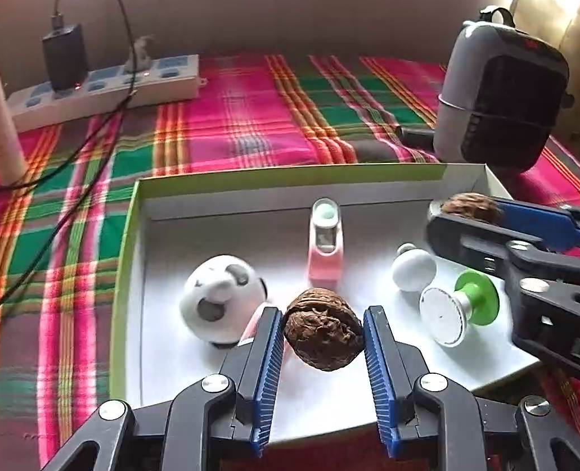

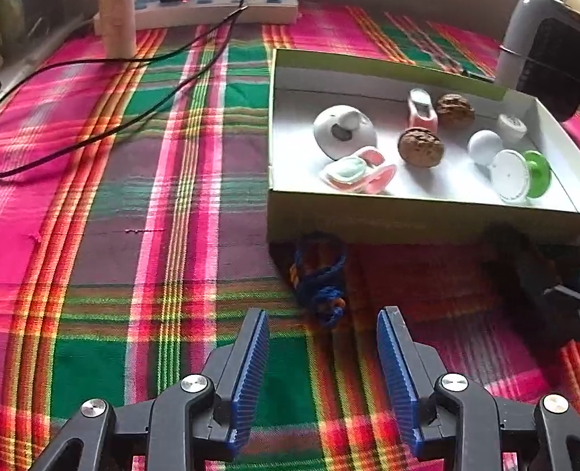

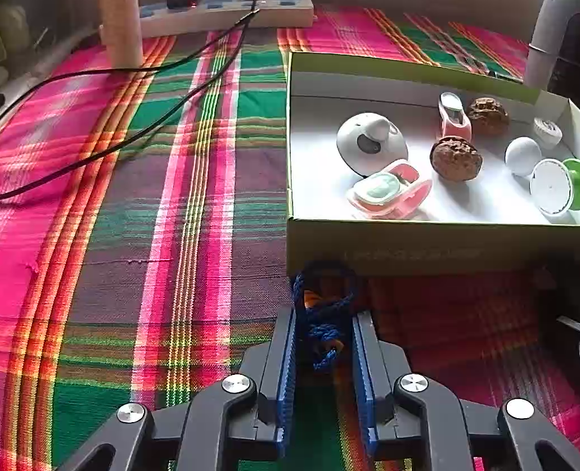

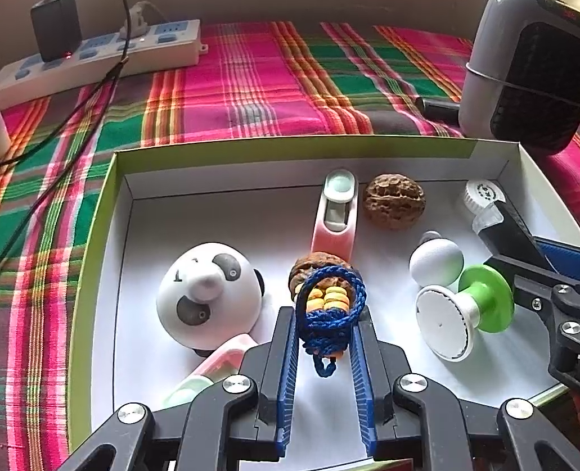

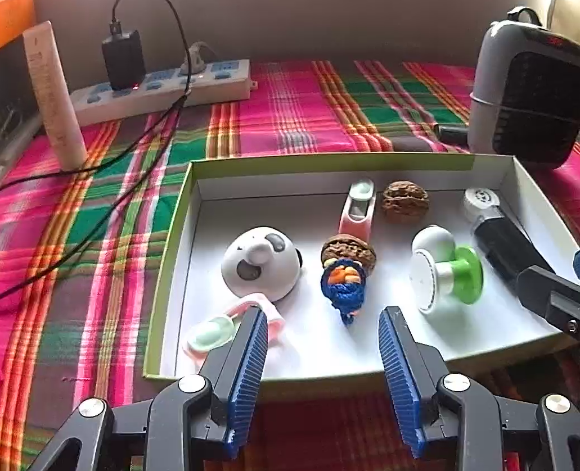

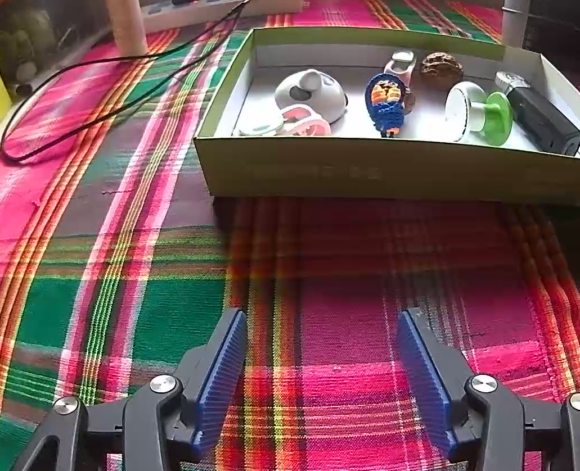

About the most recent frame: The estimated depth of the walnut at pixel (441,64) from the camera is 20 cm.
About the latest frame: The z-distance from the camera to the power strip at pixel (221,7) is 35 cm.
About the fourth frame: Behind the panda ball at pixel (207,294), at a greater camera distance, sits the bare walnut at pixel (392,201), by 3 cm.
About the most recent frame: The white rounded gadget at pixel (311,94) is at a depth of 19 cm.
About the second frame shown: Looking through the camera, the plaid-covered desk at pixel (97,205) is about 17 cm away.
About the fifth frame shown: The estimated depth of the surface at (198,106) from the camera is 36 cm.
